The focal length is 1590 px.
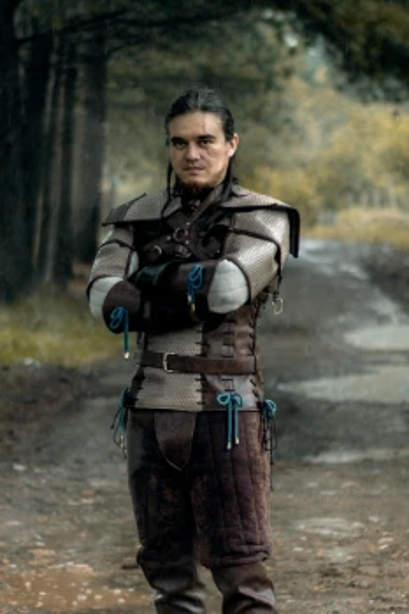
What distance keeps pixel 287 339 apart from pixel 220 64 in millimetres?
11323

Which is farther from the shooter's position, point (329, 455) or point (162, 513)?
point (329, 455)

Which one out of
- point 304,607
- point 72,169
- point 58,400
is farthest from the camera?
point 72,169

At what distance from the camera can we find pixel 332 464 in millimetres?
11954

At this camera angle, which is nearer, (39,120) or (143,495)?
(143,495)

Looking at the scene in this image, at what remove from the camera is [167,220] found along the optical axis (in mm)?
5290

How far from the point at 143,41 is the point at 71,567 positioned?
15538 millimetres

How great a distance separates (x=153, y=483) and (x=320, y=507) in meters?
5.09

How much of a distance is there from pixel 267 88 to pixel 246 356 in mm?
27429

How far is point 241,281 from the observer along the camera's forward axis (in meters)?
4.98

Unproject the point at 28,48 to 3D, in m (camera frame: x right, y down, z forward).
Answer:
(-2.76, -4.07, 24.97)

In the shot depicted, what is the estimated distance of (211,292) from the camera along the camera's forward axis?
496cm

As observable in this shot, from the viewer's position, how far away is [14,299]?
72.1 ft

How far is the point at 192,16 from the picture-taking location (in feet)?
65.6

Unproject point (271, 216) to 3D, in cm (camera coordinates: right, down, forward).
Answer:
(22, -29, 515)

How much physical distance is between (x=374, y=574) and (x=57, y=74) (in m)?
18.6

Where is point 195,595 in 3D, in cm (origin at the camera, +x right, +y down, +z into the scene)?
(-3, 96, 532)

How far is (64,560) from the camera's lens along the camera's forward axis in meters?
8.73

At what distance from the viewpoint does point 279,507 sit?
1025 cm

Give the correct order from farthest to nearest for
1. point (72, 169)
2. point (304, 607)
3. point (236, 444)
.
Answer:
point (72, 169), point (304, 607), point (236, 444)

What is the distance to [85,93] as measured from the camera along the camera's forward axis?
31.2 metres

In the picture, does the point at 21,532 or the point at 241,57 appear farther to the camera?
the point at 241,57

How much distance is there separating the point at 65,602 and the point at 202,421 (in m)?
2.91
